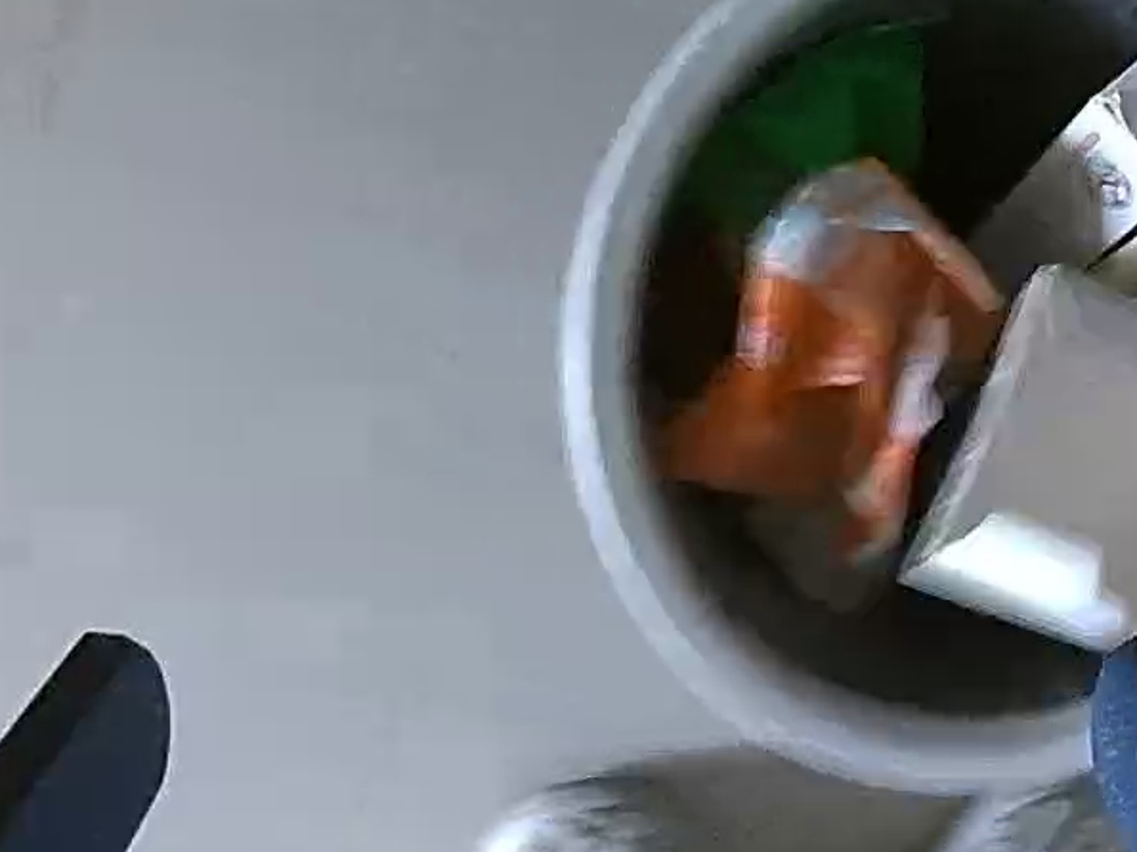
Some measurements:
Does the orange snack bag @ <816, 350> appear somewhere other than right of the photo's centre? No
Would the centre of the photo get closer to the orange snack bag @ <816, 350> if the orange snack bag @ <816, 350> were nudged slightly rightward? No
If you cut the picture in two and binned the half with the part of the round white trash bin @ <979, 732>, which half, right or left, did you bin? Right
